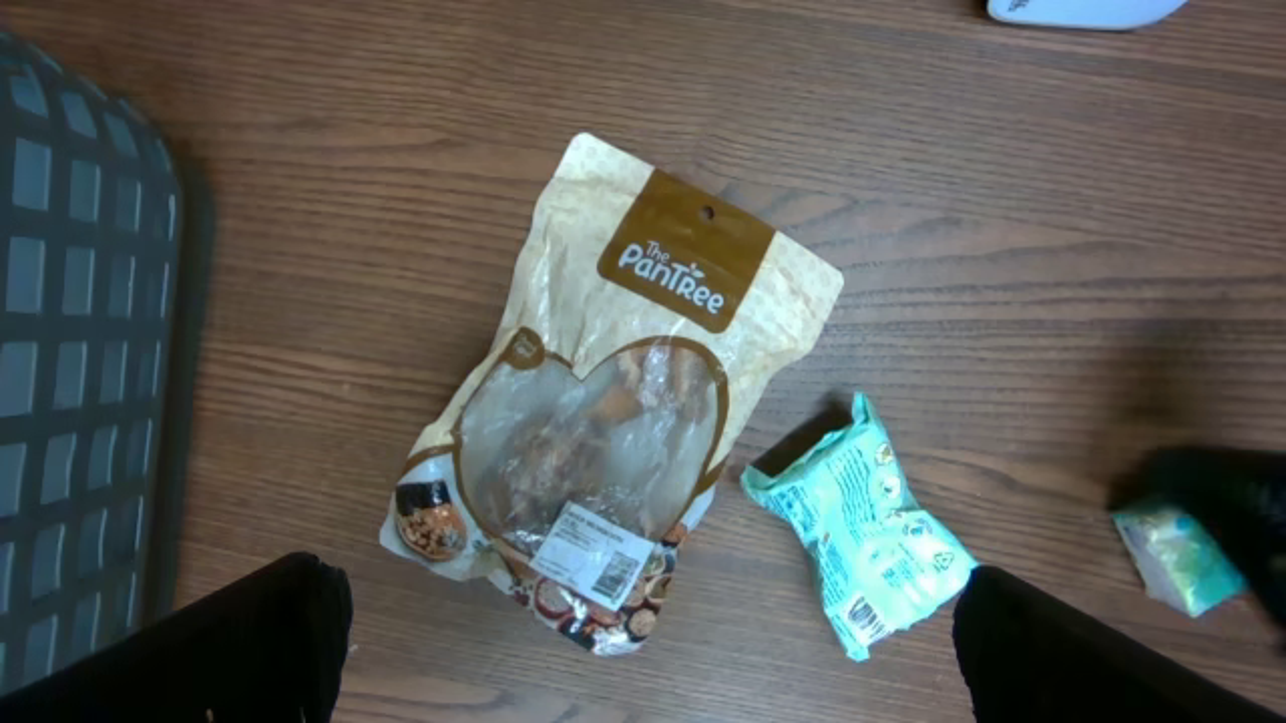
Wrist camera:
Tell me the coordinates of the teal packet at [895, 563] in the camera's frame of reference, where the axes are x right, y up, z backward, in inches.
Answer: [4.7, -3.8, -12.2]
